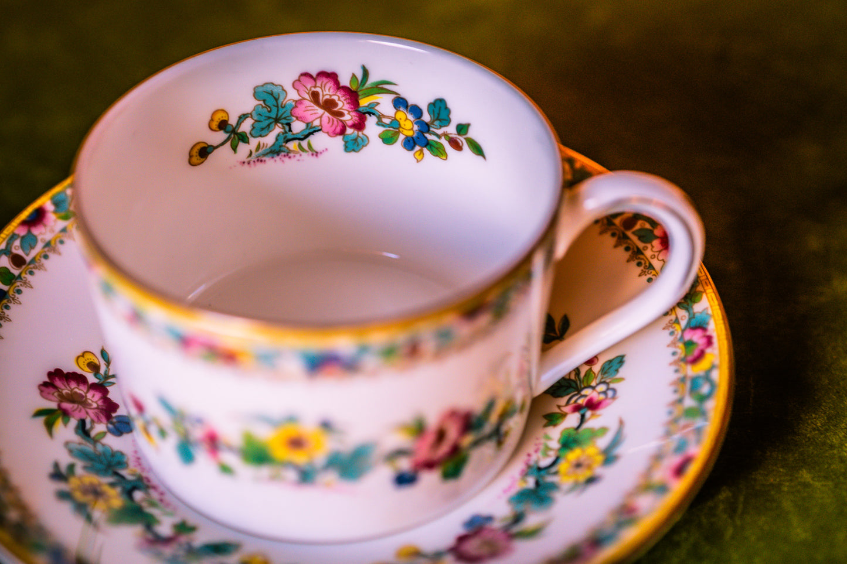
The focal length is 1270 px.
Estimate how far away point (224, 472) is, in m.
0.208
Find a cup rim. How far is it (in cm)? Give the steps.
Location: (305, 330)
Opposite edges: (81, 245), (552, 235)
Span in pixels = sqrt((552 - 81)**2 + (245 - 235)**2) = 471 px
Real span ~ 7.0 cm
Distance from the camera = focal length * real span / span in pixels = 1270 * 7.0 / 471 = 18.9 cm
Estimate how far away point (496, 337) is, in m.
0.201
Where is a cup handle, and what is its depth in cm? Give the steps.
Location: (657, 291)
Opposite edges: (537, 393), (659, 178)
Span in pixels = sqrt((659 - 537)**2 + (393 - 178)**2) = 247 px
Real span ~ 4.3 cm
Distance from the camera = focal length * real span / span in pixels = 1270 * 4.3 / 247 = 22.1 cm
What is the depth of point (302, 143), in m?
0.276
